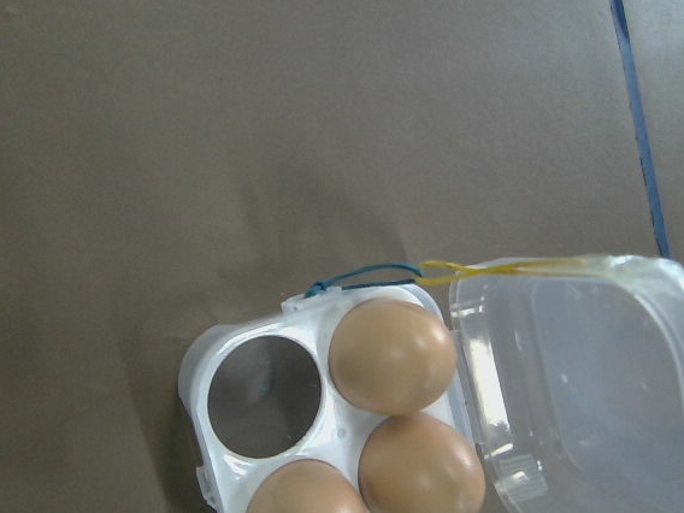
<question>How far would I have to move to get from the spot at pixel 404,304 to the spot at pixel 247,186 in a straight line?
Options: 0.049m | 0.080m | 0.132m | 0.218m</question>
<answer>0.080m</answer>
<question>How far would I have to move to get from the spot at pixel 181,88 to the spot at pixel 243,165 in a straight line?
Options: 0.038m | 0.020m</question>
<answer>0.038m</answer>
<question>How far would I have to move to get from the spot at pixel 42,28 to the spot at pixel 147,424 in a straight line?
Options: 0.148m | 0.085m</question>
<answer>0.148m</answer>
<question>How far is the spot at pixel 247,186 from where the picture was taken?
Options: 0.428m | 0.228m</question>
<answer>0.228m</answer>
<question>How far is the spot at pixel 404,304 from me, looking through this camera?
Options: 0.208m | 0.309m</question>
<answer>0.208m</answer>
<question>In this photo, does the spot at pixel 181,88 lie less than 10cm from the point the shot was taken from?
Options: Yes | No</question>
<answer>No</answer>
